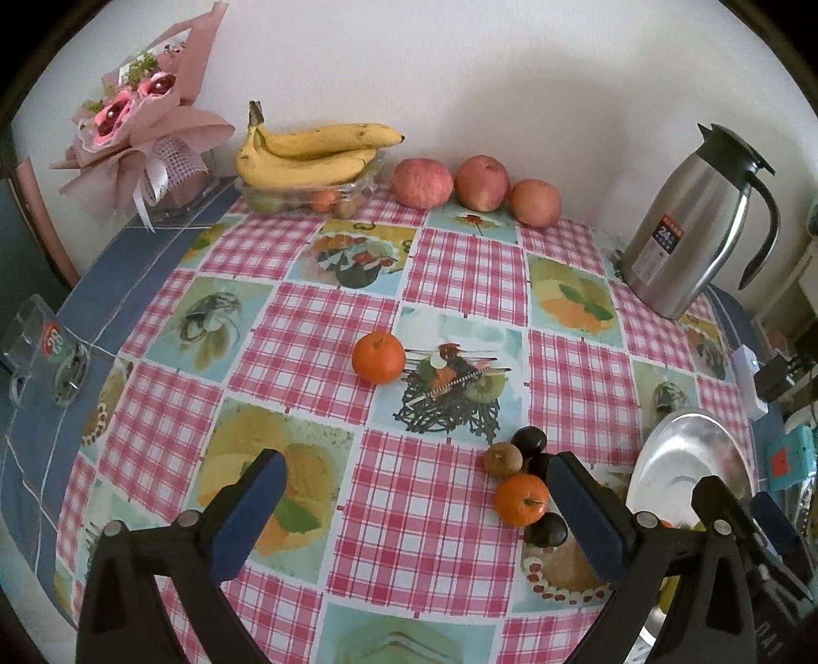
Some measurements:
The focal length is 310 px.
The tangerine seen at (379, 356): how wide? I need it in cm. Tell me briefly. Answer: Approximately 3.9 cm.
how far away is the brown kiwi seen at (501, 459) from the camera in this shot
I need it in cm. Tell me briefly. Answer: The depth is 19.4 cm.
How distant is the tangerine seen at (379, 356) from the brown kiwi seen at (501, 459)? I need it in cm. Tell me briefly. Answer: Around 11.0 cm.
